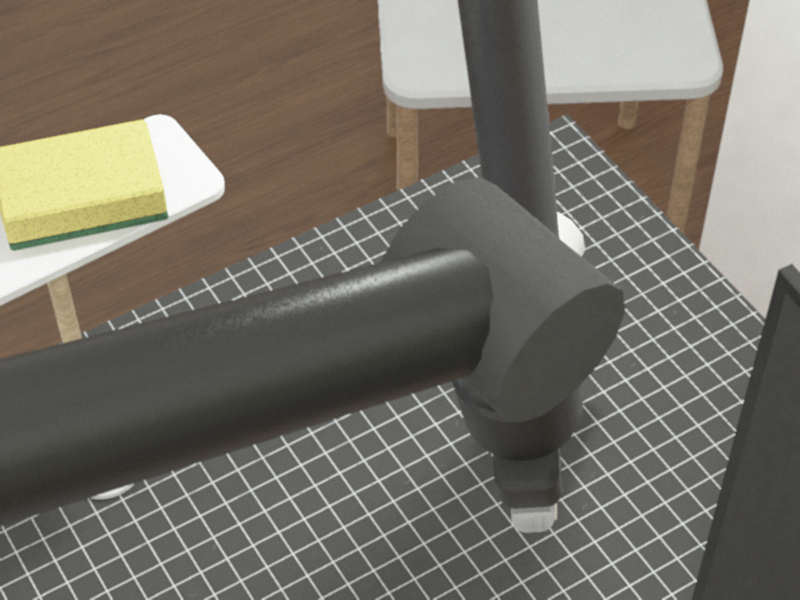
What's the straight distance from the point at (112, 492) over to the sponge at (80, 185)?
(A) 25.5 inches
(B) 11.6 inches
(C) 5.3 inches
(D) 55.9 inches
B
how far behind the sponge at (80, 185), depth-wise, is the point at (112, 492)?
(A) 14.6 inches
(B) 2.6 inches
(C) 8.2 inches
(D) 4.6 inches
C
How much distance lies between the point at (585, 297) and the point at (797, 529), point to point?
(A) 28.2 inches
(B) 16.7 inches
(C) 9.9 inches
C
